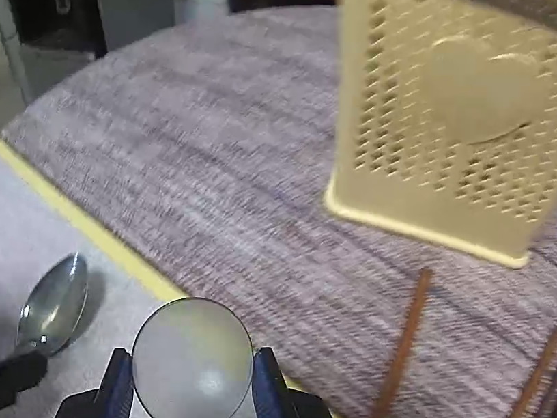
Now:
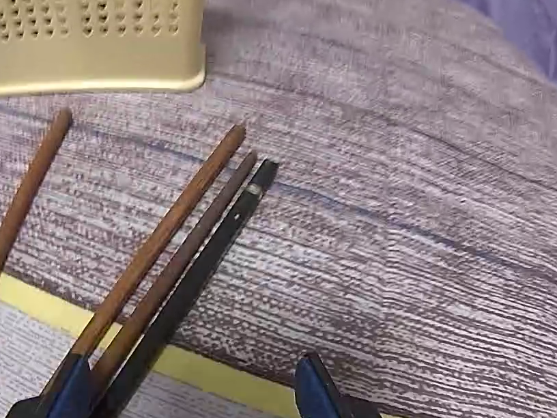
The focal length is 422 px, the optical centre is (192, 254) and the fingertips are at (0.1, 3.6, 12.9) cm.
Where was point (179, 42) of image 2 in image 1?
[530, 229]
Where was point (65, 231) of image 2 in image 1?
[431, 412]
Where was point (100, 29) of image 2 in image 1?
[472, 197]
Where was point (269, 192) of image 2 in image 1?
out of view
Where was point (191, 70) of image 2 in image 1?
[523, 250]
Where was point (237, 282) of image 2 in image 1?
out of view
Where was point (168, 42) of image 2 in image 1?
[522, 226]
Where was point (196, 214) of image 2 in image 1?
[526, 415]
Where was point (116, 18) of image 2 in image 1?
[490, 192]
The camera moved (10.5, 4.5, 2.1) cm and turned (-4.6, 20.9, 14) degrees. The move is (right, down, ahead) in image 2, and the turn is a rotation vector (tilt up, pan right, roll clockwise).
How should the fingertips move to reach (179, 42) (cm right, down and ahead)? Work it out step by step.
Same point in image 1: (530, 229)
Lens distortion: too large to triangulate
Estimated depth ≈ 19.7 cm
Right of the camera ≈ -0.6 cm
Down from the camera ≈ -10.8 cm
Offset = (right, down, depth) − fingertips = (-0.6, -10.8, 19.7) − (0.1, 3.6, 12.9) = (-0.7, -14.4, 6.8) cm
Between the fingers? no
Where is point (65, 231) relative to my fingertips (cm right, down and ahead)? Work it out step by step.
Same point in image 1: (431, 412)
Lens distortion: too large to triangulate
Estimated depth ≈ 16.4 cm
Right of the camera ≈ -5.1 cm
Down from the camera ≈ -0.9 cm
Offset = (right, down, depth) − fingertips = (-5.1, -0.9, 16.4) − (0.1, 3.6, 12.9) = (-5.2, -4.5, 3.5) cm
Between the fingers? no
